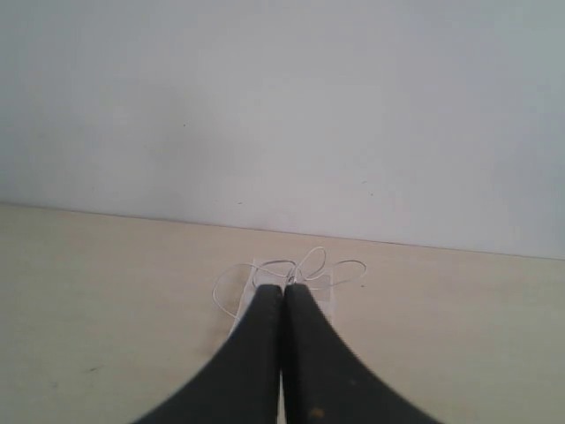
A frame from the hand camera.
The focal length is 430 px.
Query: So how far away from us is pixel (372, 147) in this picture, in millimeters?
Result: 639 mm.
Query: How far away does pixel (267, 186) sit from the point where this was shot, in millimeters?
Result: 689 mm.
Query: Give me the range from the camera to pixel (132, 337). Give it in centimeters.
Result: 45.5 cm.
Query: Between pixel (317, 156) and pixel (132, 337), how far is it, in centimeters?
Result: 35.6 cm.
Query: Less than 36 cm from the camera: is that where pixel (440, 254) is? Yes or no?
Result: No.
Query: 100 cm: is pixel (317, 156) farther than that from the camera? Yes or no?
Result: No.
